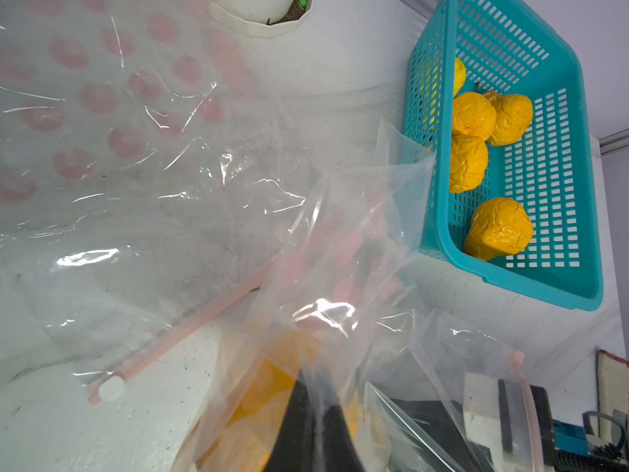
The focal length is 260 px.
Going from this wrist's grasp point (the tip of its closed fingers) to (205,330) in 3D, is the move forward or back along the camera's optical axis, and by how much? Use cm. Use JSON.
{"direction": "forward", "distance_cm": 13.7}

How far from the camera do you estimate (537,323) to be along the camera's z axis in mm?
413

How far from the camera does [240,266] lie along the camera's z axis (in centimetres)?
25.1

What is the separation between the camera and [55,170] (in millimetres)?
209

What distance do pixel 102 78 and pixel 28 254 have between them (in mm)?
148

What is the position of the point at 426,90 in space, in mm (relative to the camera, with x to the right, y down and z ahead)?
(129, -157, 301)

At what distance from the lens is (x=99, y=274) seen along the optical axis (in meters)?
0.210

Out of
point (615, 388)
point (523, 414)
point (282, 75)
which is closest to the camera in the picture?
point (523, 414)

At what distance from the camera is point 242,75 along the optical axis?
0.283m

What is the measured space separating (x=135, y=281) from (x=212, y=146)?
0.431ft

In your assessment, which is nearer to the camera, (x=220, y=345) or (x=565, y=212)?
(x=220, y=345)

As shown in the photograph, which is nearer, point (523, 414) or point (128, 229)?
point (523, 414)

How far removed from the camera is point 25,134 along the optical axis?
20.6 centimetres

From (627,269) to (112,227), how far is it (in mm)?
899

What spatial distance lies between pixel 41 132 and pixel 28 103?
0.93 inches

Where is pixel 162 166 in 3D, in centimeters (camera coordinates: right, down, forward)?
(-13.6, -5.9, 23.9)

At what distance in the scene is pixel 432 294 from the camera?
342mm

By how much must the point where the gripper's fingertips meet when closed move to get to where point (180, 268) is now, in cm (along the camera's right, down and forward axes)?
(-11.8, -2.3, 13.6)

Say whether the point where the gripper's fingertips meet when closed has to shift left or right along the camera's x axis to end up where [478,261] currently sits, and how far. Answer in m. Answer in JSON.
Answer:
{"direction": "right", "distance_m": 0.142}

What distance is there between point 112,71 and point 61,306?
189mm

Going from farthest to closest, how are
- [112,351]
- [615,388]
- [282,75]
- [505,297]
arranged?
1. [615,388]
2. [505,297]
3. [282,75]
4. [112,351]

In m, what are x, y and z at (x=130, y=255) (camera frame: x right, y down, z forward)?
(-0.151, 0.014, 0.220)

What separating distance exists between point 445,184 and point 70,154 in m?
0.312

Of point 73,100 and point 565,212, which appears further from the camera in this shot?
point 565,212

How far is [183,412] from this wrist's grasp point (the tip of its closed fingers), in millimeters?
183

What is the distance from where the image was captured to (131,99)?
23.8cm

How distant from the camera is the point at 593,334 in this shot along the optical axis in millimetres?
470
